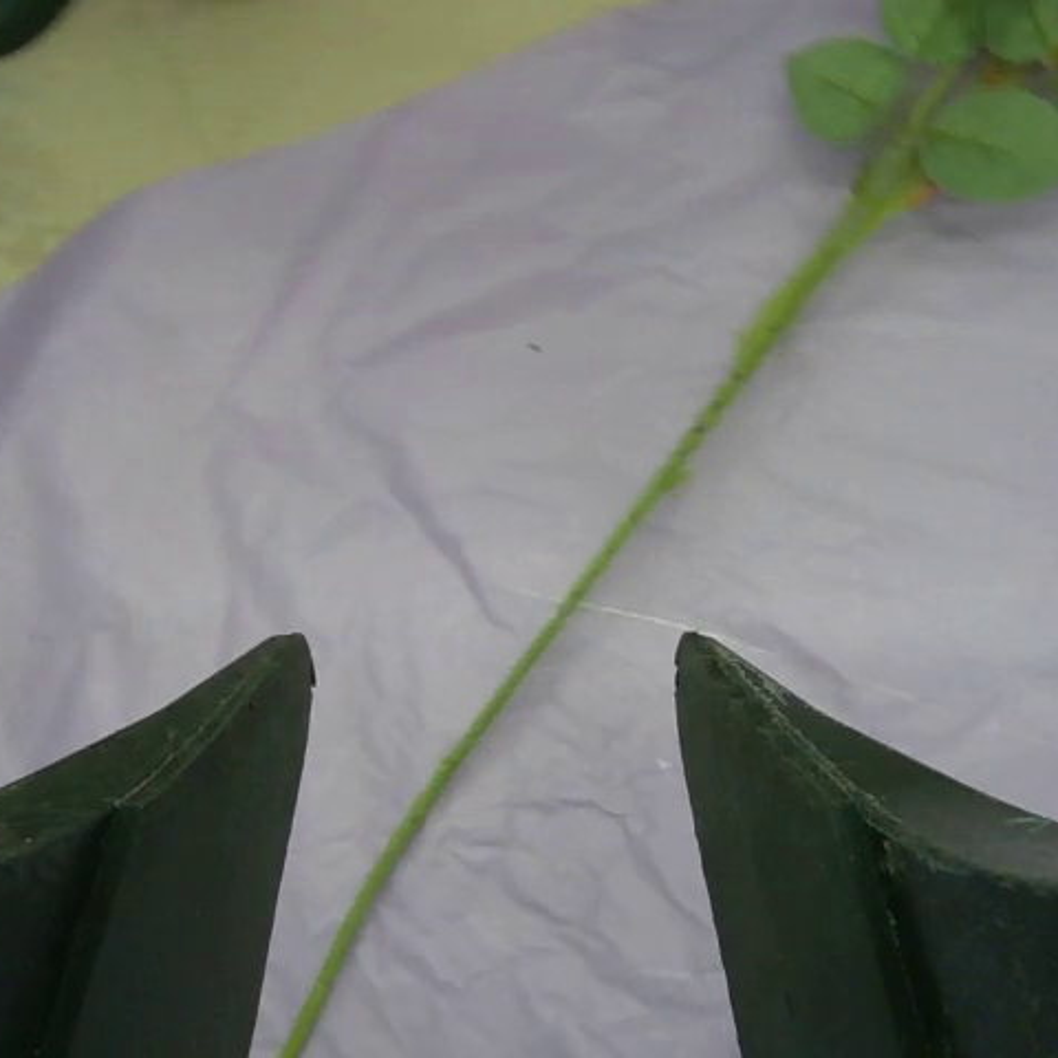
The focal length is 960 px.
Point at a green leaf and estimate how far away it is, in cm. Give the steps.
Pixel: (1001, 148)
Edge pixels: (952, 104), (1041, 192)
Size in the image = √((1041 - 952)² + (192 - 104)²) = 125 px
True size ≈ 3.6 cm
Distance = focal length · true size / size in the image = 960 · 3.6 / 125 = 27.6 cm
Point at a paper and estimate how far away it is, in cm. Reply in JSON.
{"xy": [311, 413], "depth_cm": 36.8}
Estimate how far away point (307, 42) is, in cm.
39.2
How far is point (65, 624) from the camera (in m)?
0.386
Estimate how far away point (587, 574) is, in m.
0.323
